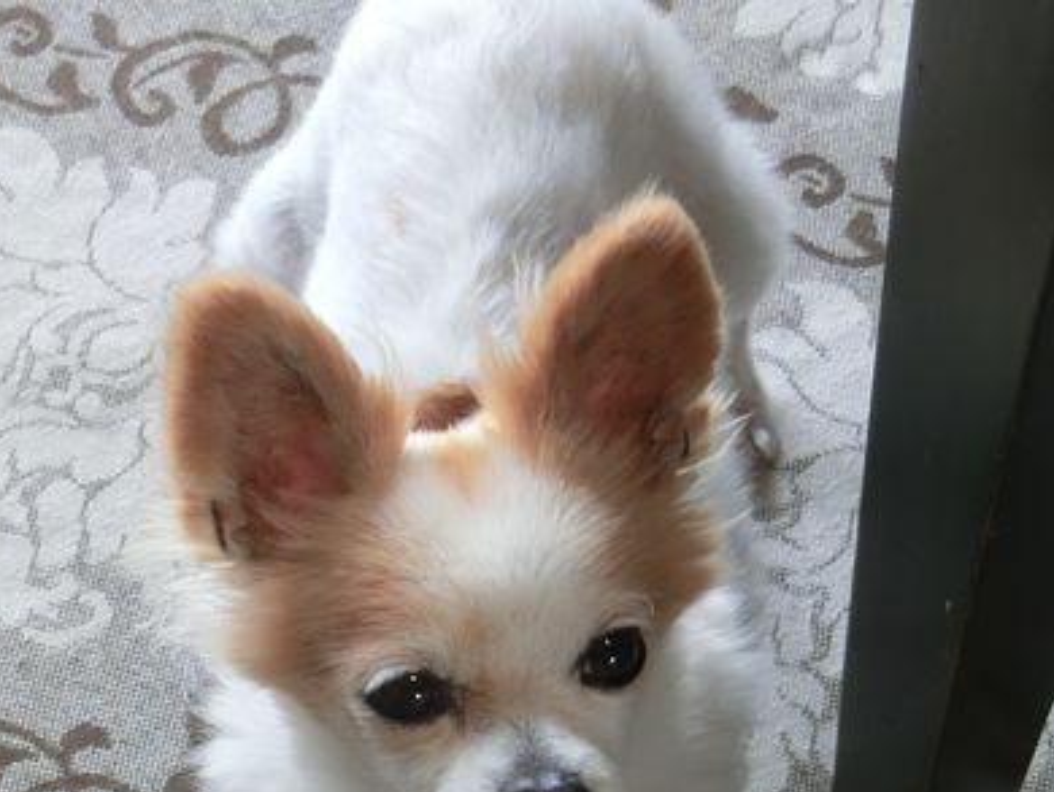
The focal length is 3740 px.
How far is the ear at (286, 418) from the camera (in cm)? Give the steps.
Edge pixels: (262, 281), (262, 563)
True size ~ 7.2 cm
Size in pixels = 563 - 281 = 282 px
Depth = focal length * true size / size in pixels = 3740 * 7.2 / 282 = 95.5 cm
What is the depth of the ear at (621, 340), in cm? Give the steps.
Edge pixels: (649, 195), (647, 486)
True size ~ 7.5 cm
Size in pixels = sqrt((649 - 647)**2 + (486 - 195)**2) = 291 px
Depth = focal length * true size / size in pixels = 3740 * 7.5 / 291 = 96.4 cm
